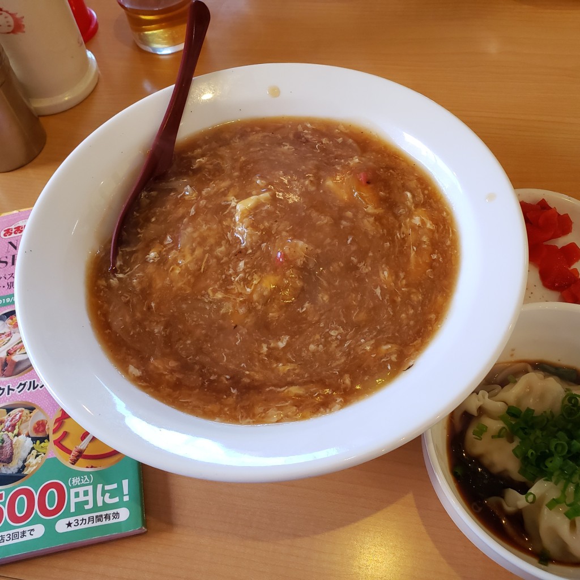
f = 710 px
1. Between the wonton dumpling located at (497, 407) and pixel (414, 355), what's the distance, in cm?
About 6.0 cm.
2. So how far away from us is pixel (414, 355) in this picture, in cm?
Around 35.4 cm.
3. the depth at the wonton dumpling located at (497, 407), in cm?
The depth is 37.6 cm.
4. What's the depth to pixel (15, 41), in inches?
It's 18.4 in away.
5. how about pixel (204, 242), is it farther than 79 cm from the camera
no
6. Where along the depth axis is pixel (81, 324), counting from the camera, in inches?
It's roughly 14.3 in from the lens.
